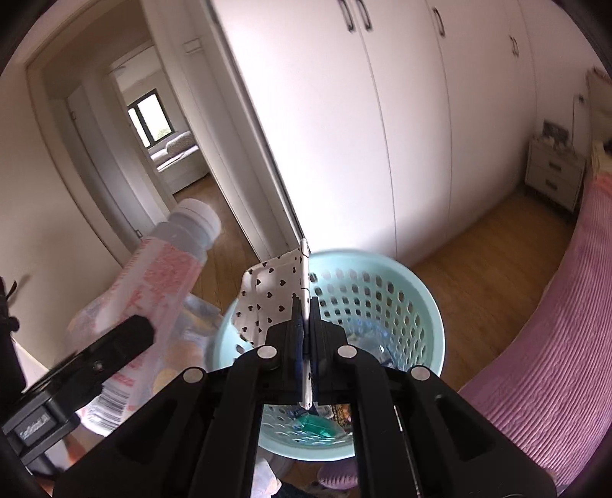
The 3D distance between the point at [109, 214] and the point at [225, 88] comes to 195.8cm.
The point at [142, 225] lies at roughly 204.3cm from the camera.
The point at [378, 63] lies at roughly 49.0cm from the camera.
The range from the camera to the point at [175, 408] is 5.1cm.
